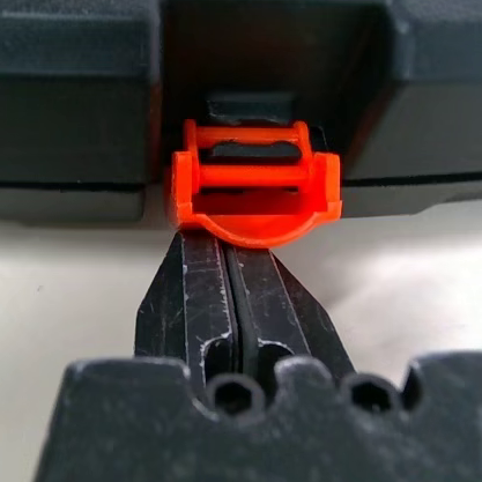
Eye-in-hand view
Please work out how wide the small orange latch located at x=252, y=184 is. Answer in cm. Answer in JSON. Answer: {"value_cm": 2.8}
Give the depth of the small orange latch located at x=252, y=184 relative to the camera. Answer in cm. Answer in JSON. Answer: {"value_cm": 7.7}
